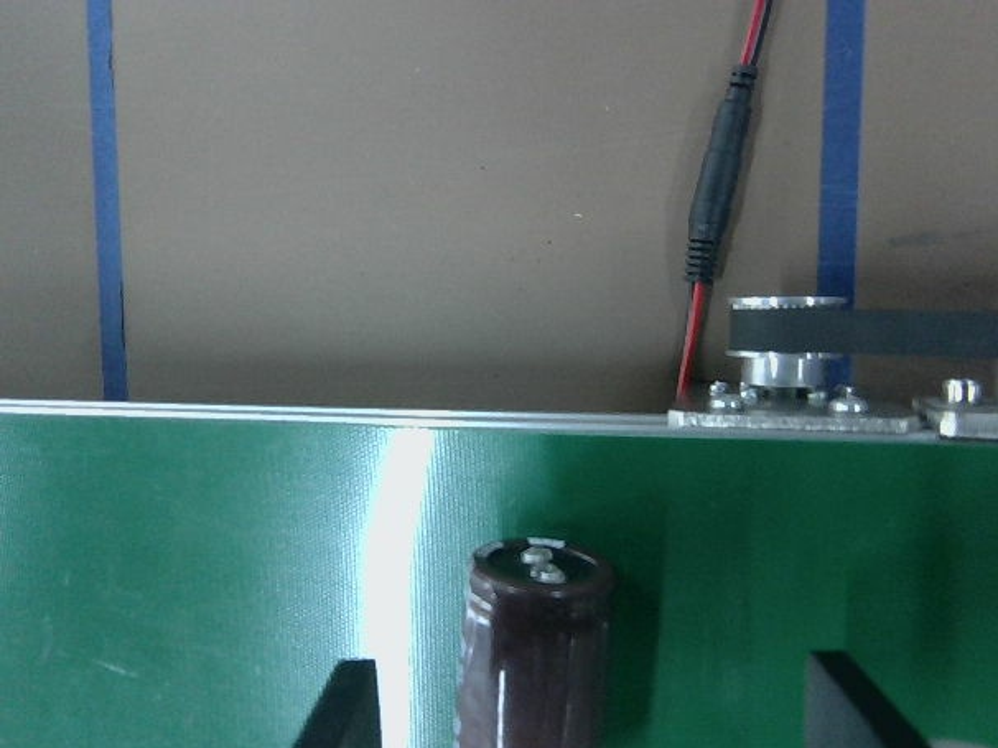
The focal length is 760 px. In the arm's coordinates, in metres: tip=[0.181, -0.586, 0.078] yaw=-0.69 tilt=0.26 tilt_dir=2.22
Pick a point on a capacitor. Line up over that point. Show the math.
Capacitor: pixel (539, 592)
Going straight down, the gripper lands at: (588, 676)
Offset right in the image ≈ -0.006 m
Offset up in the image ≈ 0.022 m
Image right, in the arm's axes = (cos(yaw), sin(yaw)) = (cos(-0.69), sin(-0.69)) = (0.771, -0.637)
Image up, in the arm's axes = (-sin(yaw), cos(yaw)) = (0.637, 0.771)
Move = offset right × image right + offset up × image up = -0.006 × (0.771, -0.637) + 0.022 × (0.637, 0.771) = (0.009, 0.021) m
Target = tip + move = (0.181, -0.586) + (0.009, 0.021) = (0.190, -0.565) m
Distance to move = √(0.009² + 0.021²) = 0.023 m
Lined up before moving (within 0.02 m)? 0.023 ≥ 0.02, so no
